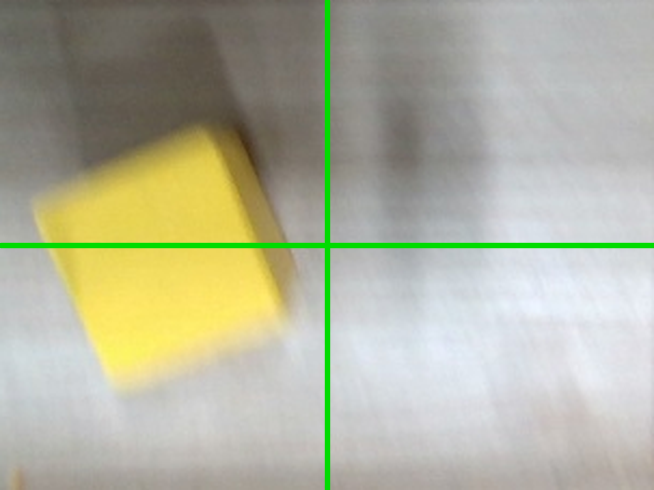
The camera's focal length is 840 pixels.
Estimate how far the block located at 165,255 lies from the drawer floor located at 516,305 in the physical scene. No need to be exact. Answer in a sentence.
The drawer floor located at 516,305 and the block located at 165,255 sit about 13 cm from each other.
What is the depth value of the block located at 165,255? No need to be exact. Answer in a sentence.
The depth of the block located at 165,255 is 23 cm.
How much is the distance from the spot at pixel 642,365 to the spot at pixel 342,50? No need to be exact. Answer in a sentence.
The spot at pixel 642,365 and the spot at pixel 342,50 are 15 cm apart.
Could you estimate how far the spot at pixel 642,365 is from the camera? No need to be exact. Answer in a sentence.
The spot at pixel 642,365 has a depth from the camera of 29 cm.
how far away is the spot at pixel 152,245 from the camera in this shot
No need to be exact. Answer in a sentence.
The spot at pixel 152,245 appears at a camera distance of 23 cm.
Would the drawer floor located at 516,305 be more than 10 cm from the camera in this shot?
Yes
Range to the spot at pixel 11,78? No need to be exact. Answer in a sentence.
In this image, the depth of the spot at pixel 11,78 is roughly 29 cm.
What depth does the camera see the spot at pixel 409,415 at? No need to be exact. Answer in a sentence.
From the look of it, the spot at pixel 409,415 is 30 cm from the camera.
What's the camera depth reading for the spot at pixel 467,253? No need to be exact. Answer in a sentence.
Along the camera's viewing axis, the spot at pixel 467,253 is 29 cm out.
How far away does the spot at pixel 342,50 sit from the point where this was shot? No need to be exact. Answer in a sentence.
The camera sees the spot at pixel 342,50 at a depth of 28 cm.
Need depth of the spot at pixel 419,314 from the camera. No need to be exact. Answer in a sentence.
The depth of the spot at pixel 419,314 is 29 cm.
